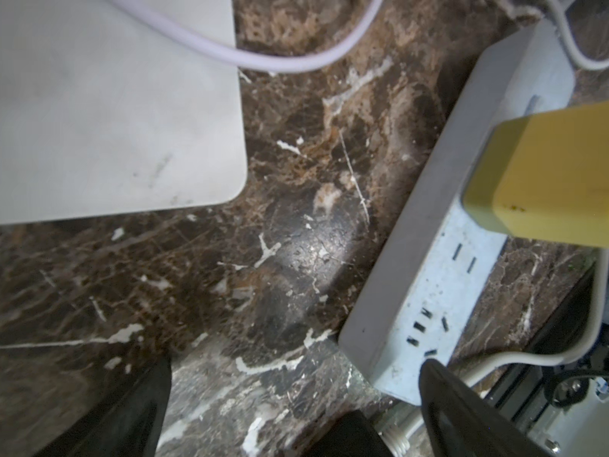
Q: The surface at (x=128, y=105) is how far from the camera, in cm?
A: Roughly 6.9 cm
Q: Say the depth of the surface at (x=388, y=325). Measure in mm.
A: Roughly 108 mm
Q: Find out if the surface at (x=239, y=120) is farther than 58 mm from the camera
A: Yep
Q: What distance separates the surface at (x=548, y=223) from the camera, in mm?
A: Roughly 91 mm
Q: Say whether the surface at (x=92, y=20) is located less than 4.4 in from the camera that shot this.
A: Yep
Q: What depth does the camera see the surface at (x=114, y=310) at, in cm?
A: Roughly 8.6 cm
